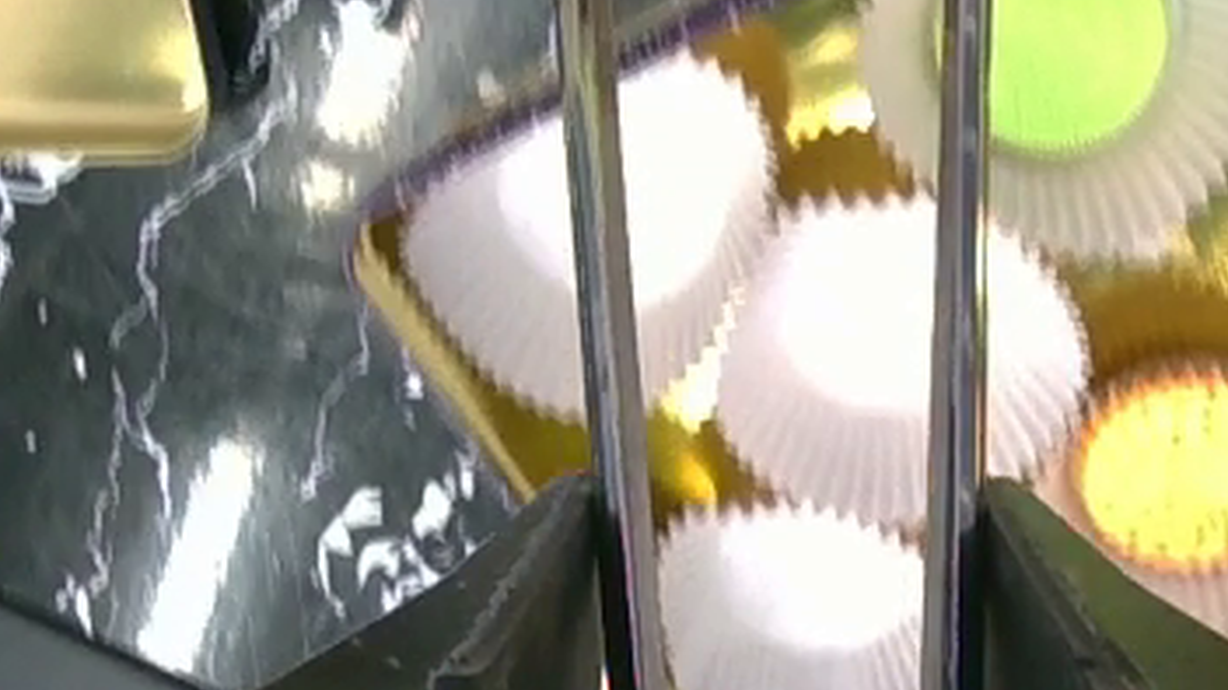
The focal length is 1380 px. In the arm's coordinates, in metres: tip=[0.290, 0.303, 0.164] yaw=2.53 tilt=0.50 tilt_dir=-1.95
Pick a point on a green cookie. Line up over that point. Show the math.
Green cookie: at (1061, 40)
Where the gripper would land: (869, 190)
Error right in the picture ≈ 0.035 m
Error up in the picture ≈ 0.025 m
Picture right, in the arm's axes = (cos(yaw), sin(yaw)) = (cos(2.53), sin(2.53)) = (-0.819, 0.574)
Picture up, in the arm's axes = (-sin(yaw), cos(yaw)) = (-0.574, -0.819)
Move = error right * picture right + error up * picture up = 0.035 * (-0.819, 0.574) + 0.025 * (-0.574, -0.819) = (-0.043, 0.000) m
Target = tip + move = (0.290, 0.303) + (-0.043, 0.000) = (0.247, 0.303) m
Distance to move = sqrt((-0.043)^2 + 0.000^2) = 0.043 m
Lined up before the move (within 0.02 m)? 0.043 >= 0.02, so no
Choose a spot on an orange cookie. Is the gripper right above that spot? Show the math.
Orange cookie: at (1191, 467)
Where the gripper would land: (869, 190)
Error right in the picture ≈ 0.068 m
Error up in the picture ≈ -0.065 m
Picture right, in the arm's axes = (cos(yaw), sin(yaw)) = (cos(2.53), sin(2.53)) = (-0.819, 0.574)
Picture up, in the arm's axes = (-sin(yaw), cos(yaw)) = (-0.574, -0.819)
Move = error right * picture right + error up * picture up = 0.068 * (-0.819, 0.574) + (-0.065) * (-0.574, -0.819) = (-0.018, 0.092) m
Target = tip + move = (0.290, 0.303) + (-0.018, 0.092) = (0.272, 0.395) m
Distance to move = sqrt((-0.018)^2 + 0.092^2) = 0.094 m
Lined up (within 0.02 m)? 0.094 >= 0.02, so no
